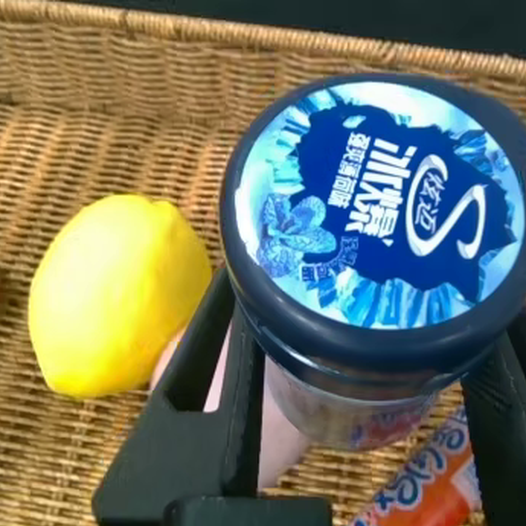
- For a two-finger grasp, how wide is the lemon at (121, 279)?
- 5.7 cm.
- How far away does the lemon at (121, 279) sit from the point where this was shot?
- 18.2 cm.
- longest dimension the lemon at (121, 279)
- 8.4 cm.
